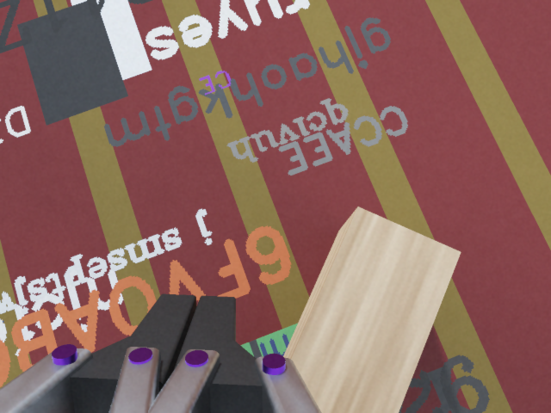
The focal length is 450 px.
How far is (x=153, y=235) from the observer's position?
0.515 feet

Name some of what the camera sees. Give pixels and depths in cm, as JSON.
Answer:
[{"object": "block", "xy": [370, 315], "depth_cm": 10.9}]

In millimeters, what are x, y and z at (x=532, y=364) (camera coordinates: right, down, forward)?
(83, 51, 146)

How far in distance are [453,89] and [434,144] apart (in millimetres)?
23

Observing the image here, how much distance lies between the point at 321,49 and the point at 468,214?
0.263 feet

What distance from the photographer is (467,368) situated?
0.478ft

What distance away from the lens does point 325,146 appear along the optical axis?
162mm

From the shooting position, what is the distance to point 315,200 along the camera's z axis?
0.16m

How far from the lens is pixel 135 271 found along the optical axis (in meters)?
0.15

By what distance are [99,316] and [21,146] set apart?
6.9 cm

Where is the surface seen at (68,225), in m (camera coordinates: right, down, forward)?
(-0.073, 0.007, 0.158)

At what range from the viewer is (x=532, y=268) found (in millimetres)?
151

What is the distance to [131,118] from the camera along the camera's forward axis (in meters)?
0.17

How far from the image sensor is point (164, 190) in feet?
0.53

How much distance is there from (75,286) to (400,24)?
0.15 meters
